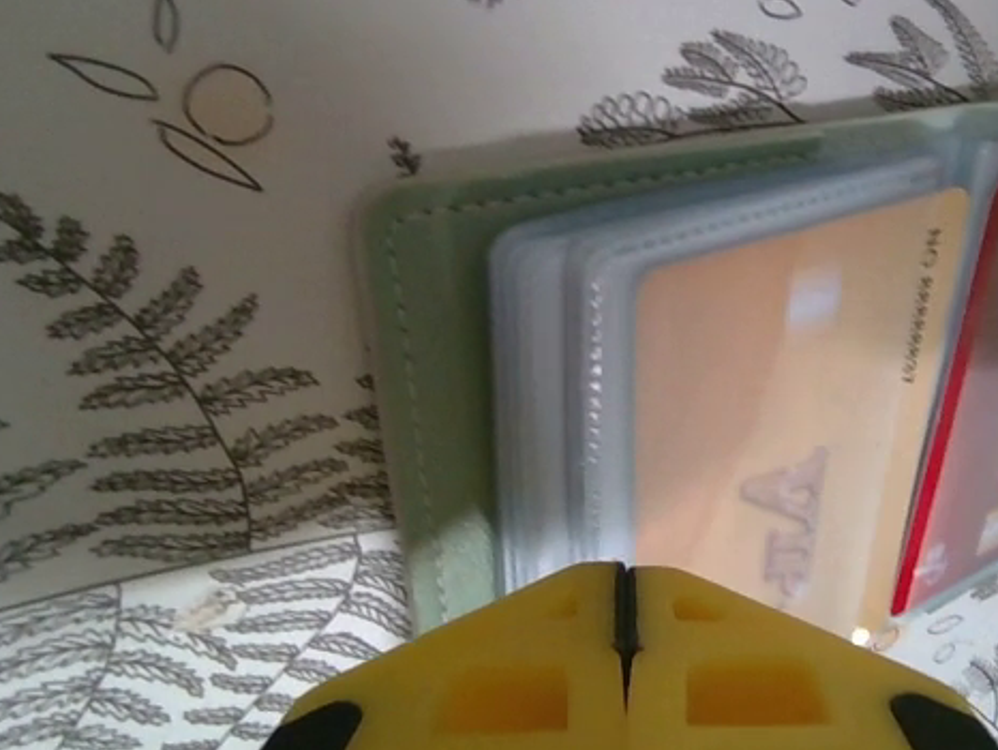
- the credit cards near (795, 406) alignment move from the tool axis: right by 2 centimetres / up by 1 centimetre
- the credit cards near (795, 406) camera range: 11 centimetres
